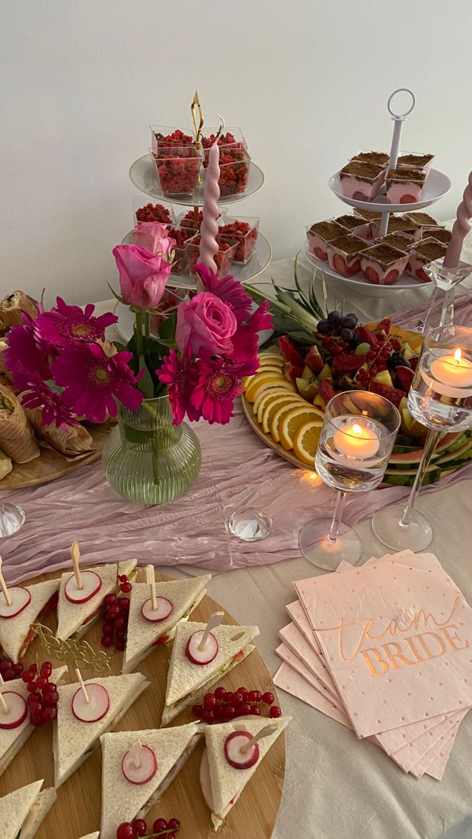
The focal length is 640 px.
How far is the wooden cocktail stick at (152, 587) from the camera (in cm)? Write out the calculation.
Edge pixels: (149, 564), (153, 611)
Actual size ≈ 6.4 cm
Size in pixels = √((153 − 149)² + (611 − 564)²) = 47 px
Depth = focal length × actual size ÷ size in pixels = 640 × 6.4 ÷ 47 = 87.1 cm
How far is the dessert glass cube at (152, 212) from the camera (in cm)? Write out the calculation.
Edge pixels: (134, 213), (175, 216)
Actual size ≈ 9.4 cm
Size in pixels = √((175 − 134)² + (216 − 213)²) = 41 px
Depth = focal length × actual size ÷ size in pixels = 640 × 9.4 ÷ 41 = 146.7 cm
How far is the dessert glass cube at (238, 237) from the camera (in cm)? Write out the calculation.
Edge pixels: (238, 218), (238, 263)
Actual size ≈ 10.1 cm
Size in pixels = 263 − 218 = 45 px
Depth = focal length × actual size ÷ size in pixels = 640 × 10.1 ÷ 45 = 143.6 cm
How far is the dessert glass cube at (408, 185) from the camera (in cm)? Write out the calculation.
Edge pixels: (385, 182), (425, 182)
Actual size ≈ 10.0 cm
Size in pixels = 425 − 385 = 40 px
Depth = focal length × actual size ÷ size in pixels = 640 × 10.0 ÷ 40 = 160.0 cm
